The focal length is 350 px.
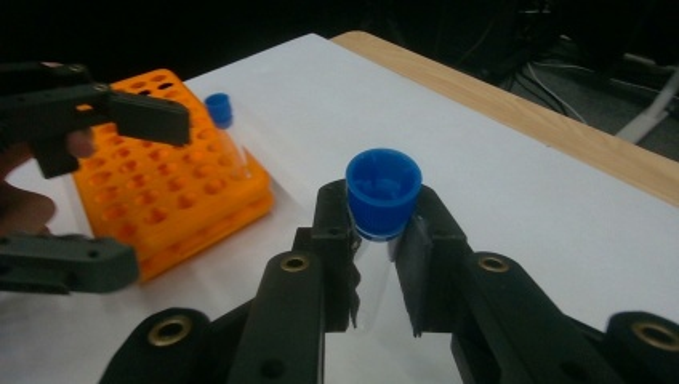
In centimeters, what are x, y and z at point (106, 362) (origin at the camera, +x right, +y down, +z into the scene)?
(-15.2, 11.2, 22.5)

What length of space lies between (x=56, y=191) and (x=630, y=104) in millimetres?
1912

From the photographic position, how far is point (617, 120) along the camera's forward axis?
54.83 inches

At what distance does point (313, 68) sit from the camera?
48.9 centimetres

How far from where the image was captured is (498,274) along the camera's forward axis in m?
0.067

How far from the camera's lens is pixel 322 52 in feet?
1.711

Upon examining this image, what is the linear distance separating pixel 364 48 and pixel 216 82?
24.3cm

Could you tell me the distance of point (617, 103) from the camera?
1.475m

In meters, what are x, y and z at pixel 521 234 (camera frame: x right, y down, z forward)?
(0.147, 0.035, 0.280)

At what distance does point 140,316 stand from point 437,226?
0.248m

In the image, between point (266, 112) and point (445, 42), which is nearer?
point (266, 112)

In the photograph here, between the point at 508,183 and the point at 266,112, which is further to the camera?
the point at 266,112

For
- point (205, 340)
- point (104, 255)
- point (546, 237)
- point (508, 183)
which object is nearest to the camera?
point (205, 340)

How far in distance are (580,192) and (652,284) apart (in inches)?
3.53

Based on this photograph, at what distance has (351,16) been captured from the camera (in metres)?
1.467

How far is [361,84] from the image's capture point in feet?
1.490

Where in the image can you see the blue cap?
(381, 192)

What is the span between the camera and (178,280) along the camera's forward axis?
0.867 ft
